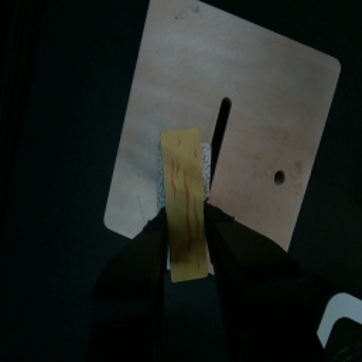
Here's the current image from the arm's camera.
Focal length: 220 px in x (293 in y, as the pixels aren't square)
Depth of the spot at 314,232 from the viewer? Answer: Its depth is about 26.9 centimetres.
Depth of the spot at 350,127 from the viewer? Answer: Its depth is about 25.4 centimetres.
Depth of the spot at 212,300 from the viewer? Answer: Its depth is about 28.3 centimetres.
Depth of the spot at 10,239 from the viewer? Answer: Its depth is about 29.5 centimetres.
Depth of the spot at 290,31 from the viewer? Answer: Its depth is about 24.6 centimetres.
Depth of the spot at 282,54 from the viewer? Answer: Its depth is about 18.7 centimetres.
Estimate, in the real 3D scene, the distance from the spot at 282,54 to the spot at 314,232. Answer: approx 17.0 centimetres
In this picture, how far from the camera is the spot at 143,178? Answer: 20.4 centimetres.
